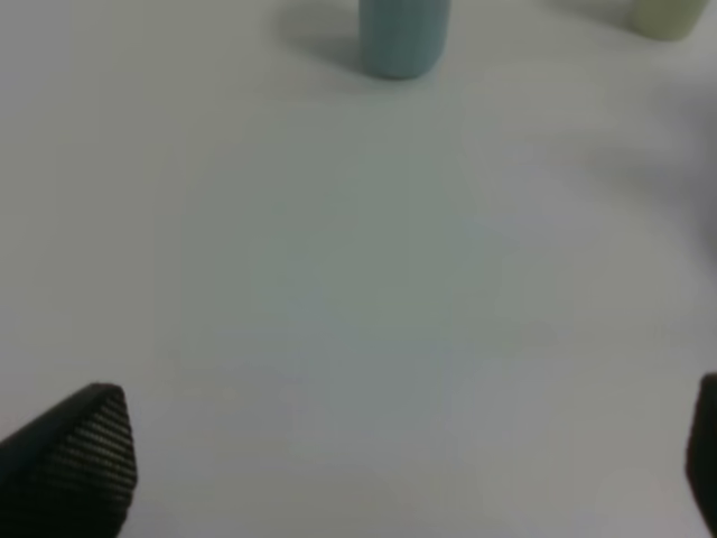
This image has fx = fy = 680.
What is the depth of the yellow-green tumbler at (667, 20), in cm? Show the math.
True size: about 5.1 cm
Opposite edges: (625, 20), (697, 20)
Apparent size = 697 - 625 = 72 px
Distance from the camera = focal length * true size / apparent size = 680 * 5.1 / 72 = 48.2 cm
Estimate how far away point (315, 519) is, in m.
0.294
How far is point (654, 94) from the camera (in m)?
0.470
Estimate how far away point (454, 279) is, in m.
0.374
